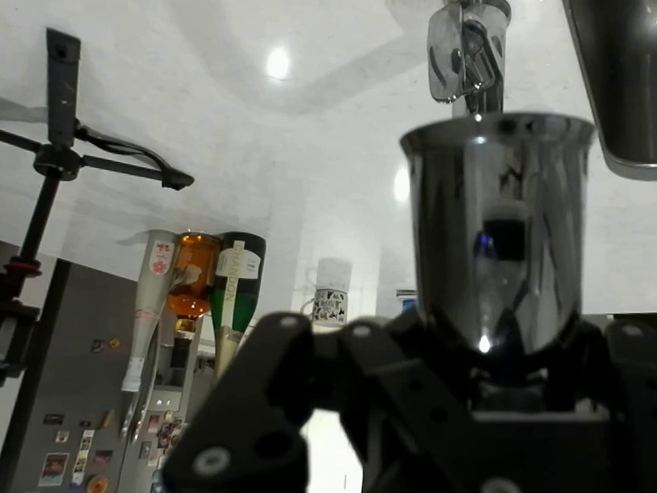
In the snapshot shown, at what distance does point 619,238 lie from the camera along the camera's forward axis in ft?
2.67

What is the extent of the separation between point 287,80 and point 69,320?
2.89 m

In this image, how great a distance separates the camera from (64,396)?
9.609 ft

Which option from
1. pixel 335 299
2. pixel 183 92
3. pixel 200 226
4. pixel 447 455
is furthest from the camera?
pixel 335 299

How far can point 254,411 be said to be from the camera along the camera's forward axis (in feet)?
0.31

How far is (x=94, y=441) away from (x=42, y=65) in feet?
9.76

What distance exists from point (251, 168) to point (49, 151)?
0.24m

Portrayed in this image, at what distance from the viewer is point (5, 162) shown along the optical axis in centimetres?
82.2

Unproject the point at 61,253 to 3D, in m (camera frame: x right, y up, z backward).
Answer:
(-0.672, -0.017, -1.338)

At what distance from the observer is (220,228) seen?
1.01 m

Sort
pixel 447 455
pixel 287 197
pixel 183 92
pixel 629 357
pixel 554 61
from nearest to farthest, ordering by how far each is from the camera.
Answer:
pixel 447 455
pixel 629 357
pixel 554 61
pixel 183 92
pixel 287 197

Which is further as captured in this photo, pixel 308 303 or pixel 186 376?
pixel 186 376

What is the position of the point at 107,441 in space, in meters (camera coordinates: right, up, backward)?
(-1.285, -1.144, -3.063)

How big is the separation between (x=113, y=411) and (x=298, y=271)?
2387 mm

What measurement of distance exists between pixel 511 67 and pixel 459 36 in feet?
0.51

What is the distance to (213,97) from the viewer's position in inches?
22.48

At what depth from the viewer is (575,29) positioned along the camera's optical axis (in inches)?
16.23

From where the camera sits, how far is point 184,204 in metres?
0.91

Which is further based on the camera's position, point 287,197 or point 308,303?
point 308,303

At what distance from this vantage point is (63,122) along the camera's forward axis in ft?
1.92

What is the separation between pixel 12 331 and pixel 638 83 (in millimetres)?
816

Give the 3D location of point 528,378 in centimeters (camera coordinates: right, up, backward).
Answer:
(4.5, -3.0, -10.9)

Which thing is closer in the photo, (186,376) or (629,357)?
(629,357)
